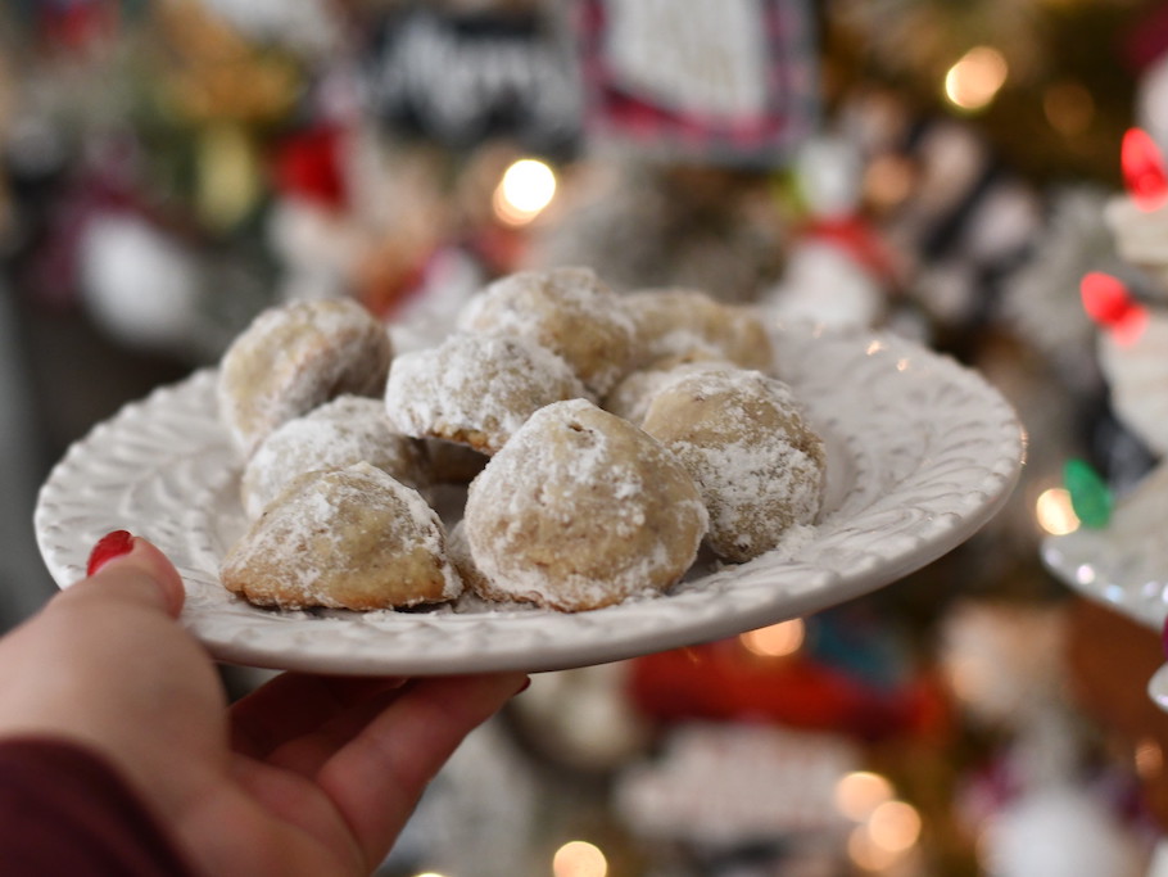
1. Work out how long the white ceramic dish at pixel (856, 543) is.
approx. 21.2 centimetres
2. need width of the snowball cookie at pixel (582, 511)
approx. 5.0 centimetres
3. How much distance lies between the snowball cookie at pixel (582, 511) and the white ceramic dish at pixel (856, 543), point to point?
approx. 5.7 centimetres
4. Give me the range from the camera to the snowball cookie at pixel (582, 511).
approx. 35.9 centimetres
